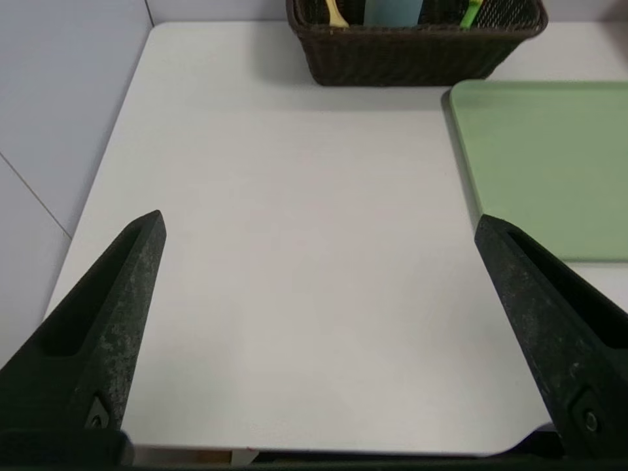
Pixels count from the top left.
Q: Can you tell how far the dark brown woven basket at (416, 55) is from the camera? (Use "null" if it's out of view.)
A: 50.7 centimeters, roughly.
